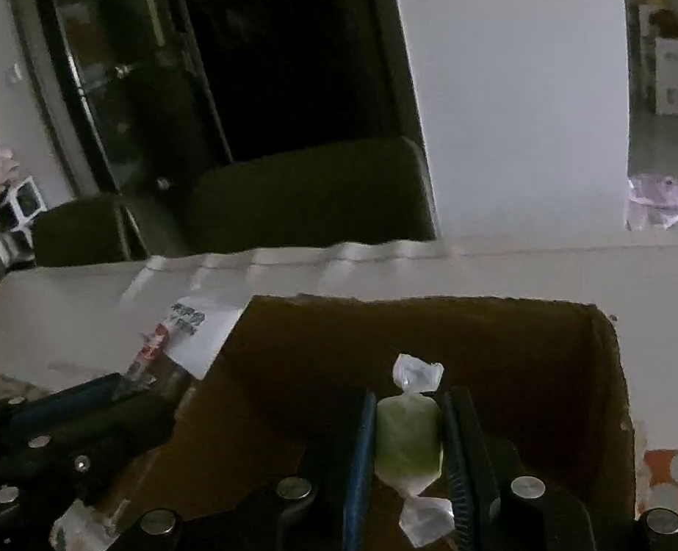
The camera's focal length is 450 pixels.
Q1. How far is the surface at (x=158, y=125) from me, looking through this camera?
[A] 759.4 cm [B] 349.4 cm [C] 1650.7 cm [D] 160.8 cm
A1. D

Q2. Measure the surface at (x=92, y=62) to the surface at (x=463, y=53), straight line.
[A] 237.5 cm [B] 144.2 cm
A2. B

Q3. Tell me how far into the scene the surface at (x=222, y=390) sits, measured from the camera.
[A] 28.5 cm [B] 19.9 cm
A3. A

